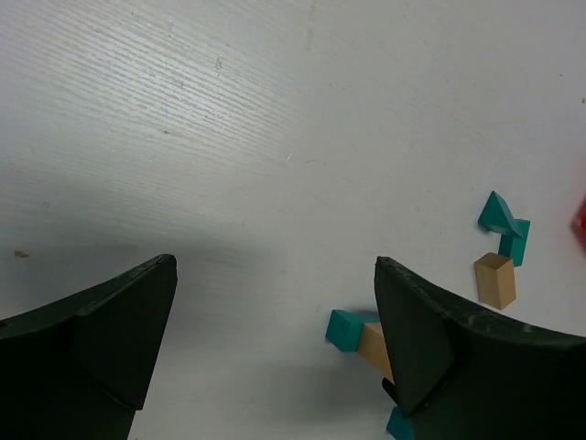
What's the depth of the tan-brown block at (495, 269) in this frame?
A. 142.7 centimetres
B. 291.0 centimetres
C. 34.3 centimetres
D. 70.0 centimetres
C
Tell me the distance from the camera to the tan block at (371, 347).
A. 8.6 centimetres
B. 47.1 centimetres
C. 15.1 centimetres
D. 26.7 centimetres
D
How far must the jaws travel forward to reach the level of the teal block at (511, 247)?
A. 13.3 centimetres
B. 47.8 centimetres
C. 25.2 centimetres
A
Is the tan block at (371, 347) further left than the gripper is?
A. No
B. Yes
A
